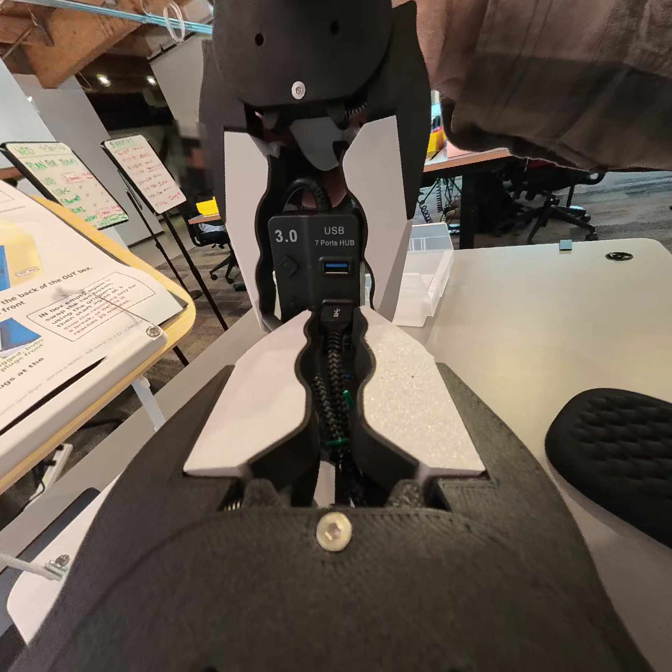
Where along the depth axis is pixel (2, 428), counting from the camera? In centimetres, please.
18.4 centimetres

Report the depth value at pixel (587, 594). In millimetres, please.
45 millimetres

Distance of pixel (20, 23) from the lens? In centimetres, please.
406.1 centimetres

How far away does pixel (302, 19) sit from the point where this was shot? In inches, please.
4.2 inches

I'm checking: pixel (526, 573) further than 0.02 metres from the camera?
Yes

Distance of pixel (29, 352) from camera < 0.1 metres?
No

